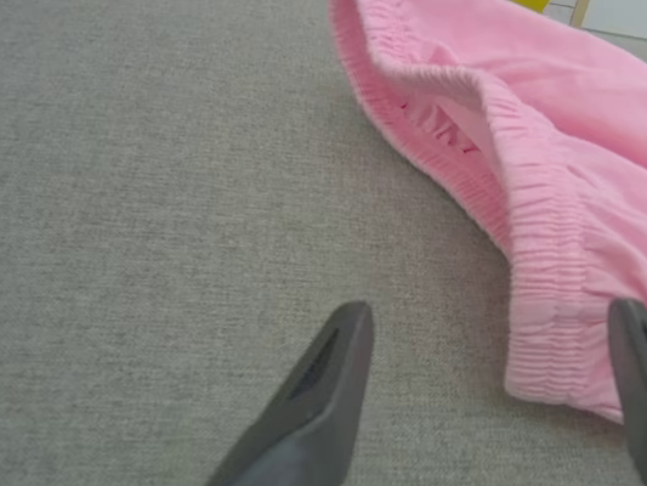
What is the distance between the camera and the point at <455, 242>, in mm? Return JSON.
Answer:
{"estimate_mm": 195}
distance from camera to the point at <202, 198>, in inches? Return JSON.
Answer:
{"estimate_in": 8.0}
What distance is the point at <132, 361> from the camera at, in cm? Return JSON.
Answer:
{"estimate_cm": 16.2}
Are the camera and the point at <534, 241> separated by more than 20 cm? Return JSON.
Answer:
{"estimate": false}
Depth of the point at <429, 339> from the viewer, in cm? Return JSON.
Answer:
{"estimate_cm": 16.8}
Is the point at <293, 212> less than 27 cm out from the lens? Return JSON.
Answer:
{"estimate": true}
